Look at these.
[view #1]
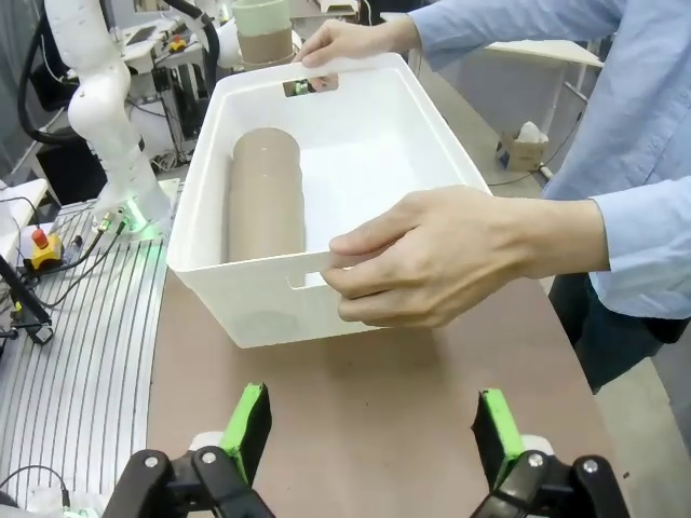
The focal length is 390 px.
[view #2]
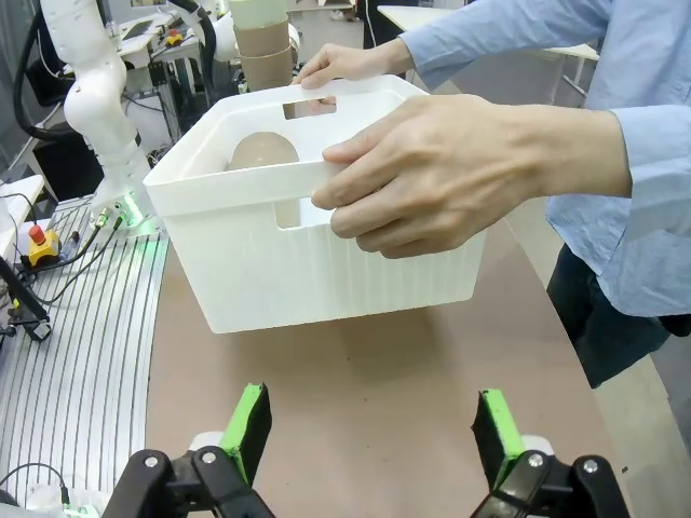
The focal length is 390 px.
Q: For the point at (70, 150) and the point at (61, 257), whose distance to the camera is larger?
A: the point at (70, 150)
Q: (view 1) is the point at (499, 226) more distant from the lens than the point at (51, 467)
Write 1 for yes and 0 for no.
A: 0
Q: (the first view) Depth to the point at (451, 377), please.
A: roughly 483 mm
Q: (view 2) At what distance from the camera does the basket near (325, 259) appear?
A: roughly 321 mm
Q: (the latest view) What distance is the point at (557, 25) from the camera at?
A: roughly 412 mm
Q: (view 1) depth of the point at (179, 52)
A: roughly 1925 mm
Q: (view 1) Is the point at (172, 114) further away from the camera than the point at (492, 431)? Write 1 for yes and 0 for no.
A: 1
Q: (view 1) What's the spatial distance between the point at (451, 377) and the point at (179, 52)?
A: roughly 2348 mm
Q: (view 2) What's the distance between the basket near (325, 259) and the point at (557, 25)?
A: roughly 475 mm
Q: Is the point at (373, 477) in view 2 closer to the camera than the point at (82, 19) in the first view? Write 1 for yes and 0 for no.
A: 1
